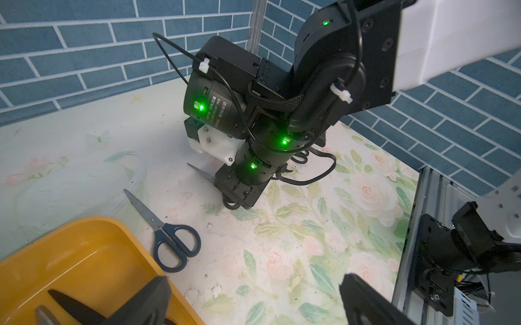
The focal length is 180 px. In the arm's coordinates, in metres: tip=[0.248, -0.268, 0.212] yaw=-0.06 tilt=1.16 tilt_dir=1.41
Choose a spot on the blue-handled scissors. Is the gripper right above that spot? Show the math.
Blue-handled scissors: pixel (165, 230)
Spot straight below the gripper: (222, 310)
Offset right in the image ≈ -0.099 m
Offset up in the image ≈ 0.093 m
Image right, in the arm's axes = (cos(yaw), sin(yaw)) = (cos(-0.06), sin(-0.06)) = (0.998, -0.060)
Image up, in the arm's axes = (-sin(yaw), cos(yaw)) = (0.060, 0.998)
Move = offset right * image right + offset up * image up = -0.099 * (0.998, -0.060) + 0.093 * (0.060, 0.998) = (-0.093, 0.099) m
Goal = tip + move = (0.248, -0.268) + (-0.093, 0.099) = (0.155, -0.169) m
Distance to move = sqrt((-0.093)^2 + 0.099^2) = 0.136 m
Lined up (within 0.02 m)? 0.136 >= 0.02, so no
